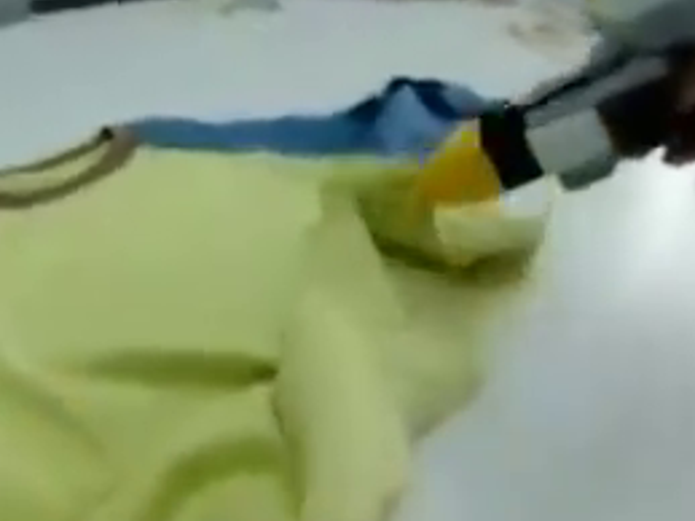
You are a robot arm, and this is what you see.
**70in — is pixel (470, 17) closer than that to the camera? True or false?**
True.

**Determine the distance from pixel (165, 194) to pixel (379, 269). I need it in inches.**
Close to 5.2in.

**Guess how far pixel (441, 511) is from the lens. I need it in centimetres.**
Estimated at 18.4cm.

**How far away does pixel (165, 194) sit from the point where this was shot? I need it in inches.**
Its depth is about 12.6in.

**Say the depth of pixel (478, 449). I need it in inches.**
Looks like 8.3in.

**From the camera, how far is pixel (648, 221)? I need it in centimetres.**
Approximately 44.1cm.

